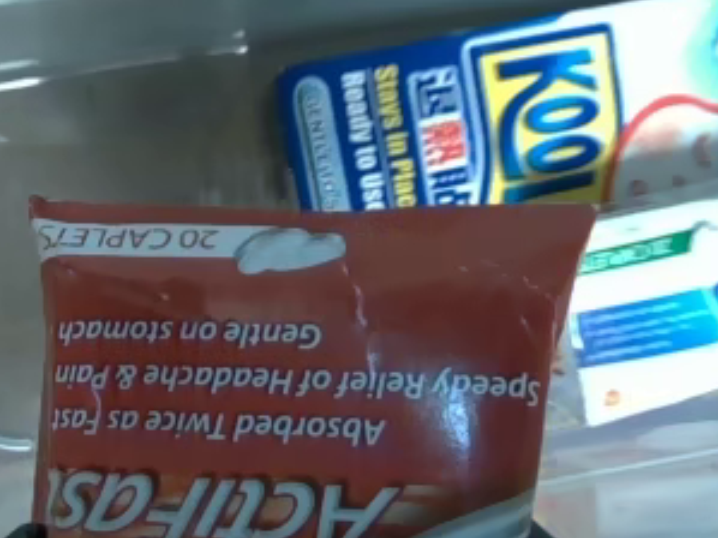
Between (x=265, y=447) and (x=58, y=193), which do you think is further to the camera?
(x=58, y=193)

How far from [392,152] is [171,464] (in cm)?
12.9

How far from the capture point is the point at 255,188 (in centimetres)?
22.6

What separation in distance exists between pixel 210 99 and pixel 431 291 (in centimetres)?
16.1

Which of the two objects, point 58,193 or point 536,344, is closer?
point 536,344

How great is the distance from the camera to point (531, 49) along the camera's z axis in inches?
7.77

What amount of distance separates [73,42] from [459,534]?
0.601 feet

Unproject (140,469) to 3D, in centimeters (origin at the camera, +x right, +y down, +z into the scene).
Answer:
(-2.1, 1.9, 7.2)

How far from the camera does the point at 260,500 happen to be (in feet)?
0.239

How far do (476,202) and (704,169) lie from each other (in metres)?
0.063

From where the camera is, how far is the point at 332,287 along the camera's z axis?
77 mm

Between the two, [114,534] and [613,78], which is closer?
[114,534]

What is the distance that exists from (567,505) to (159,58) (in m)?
0.187

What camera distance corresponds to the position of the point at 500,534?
0.074 metres

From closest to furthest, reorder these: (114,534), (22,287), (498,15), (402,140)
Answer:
(114,534) < (402,140) < (22,287) < (498,15)

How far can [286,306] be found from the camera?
76 mm

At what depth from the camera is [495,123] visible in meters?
0.196

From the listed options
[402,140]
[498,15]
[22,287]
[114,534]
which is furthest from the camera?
[498,15]

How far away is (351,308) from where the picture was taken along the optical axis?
76 mm

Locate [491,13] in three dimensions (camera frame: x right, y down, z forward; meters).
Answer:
(0.037, -0.074, 0.235)

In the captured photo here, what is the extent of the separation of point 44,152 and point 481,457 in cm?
17.9

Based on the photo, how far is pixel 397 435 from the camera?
7.5 centimetres

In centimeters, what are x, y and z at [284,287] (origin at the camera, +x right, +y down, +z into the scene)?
(-0.8, 0.2, 7.7)
